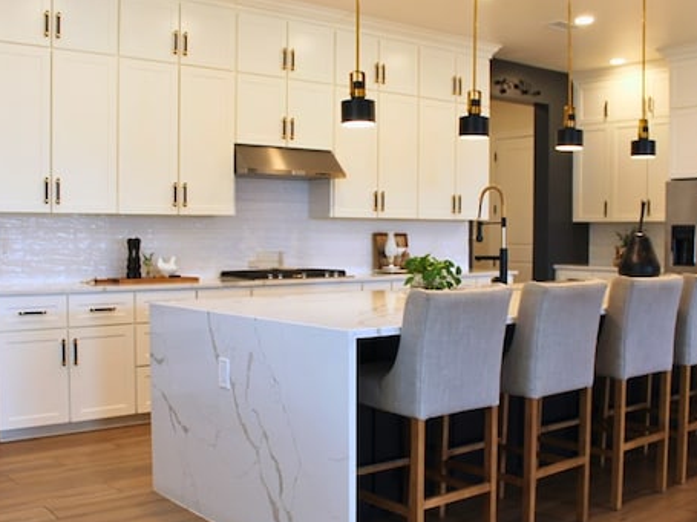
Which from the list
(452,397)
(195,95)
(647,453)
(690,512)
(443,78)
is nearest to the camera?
(452,397)

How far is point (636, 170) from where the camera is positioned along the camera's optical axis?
817 cm

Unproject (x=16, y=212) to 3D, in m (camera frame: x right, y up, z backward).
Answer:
(-1.97, 0.29, -5.04)

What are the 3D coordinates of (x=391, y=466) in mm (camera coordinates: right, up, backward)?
(170, -816, -3352)

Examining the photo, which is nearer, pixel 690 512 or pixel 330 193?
pixel 690 512

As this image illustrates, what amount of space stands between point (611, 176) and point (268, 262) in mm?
3830

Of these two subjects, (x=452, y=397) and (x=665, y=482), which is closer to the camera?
(x=452, y=397)

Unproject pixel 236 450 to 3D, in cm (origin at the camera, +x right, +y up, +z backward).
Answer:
(-44, -75, -335)

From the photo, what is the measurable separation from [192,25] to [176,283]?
173cm

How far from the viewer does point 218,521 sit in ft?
11.5

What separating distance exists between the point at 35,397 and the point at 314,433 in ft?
8.57

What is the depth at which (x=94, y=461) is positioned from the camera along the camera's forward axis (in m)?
4.48

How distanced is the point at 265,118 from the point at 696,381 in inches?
132

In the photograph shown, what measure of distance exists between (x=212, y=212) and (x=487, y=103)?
9.42ft

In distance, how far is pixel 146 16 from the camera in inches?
215

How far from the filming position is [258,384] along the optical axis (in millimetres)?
3194

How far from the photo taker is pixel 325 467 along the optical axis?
2.89 meters

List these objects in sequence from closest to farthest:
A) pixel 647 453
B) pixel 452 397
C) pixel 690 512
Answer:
pixel 452 397, pixel 690 512, pixel 647 453

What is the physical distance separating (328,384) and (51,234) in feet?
10.8

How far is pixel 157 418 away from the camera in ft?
12.9

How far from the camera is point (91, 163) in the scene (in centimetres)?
529

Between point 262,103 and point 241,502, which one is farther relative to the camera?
point 262,103

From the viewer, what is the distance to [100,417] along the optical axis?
5.12 metres
